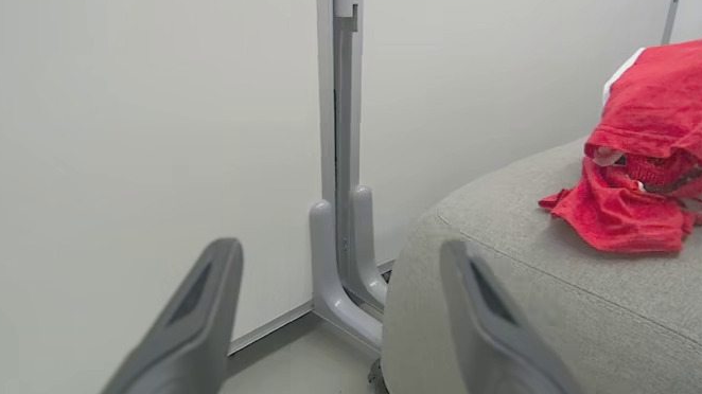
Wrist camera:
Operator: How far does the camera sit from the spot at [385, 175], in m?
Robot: 0.828 meters.
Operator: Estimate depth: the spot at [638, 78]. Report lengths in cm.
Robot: 43.7 centimeters.
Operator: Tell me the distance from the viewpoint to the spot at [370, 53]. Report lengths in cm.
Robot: 72.2 centimeters.
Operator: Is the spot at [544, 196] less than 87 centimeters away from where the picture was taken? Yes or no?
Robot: Yes.
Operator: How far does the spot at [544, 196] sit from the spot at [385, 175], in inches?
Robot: 14.5 inches.
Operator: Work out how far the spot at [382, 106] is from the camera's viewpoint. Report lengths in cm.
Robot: 76.9 centimeters.
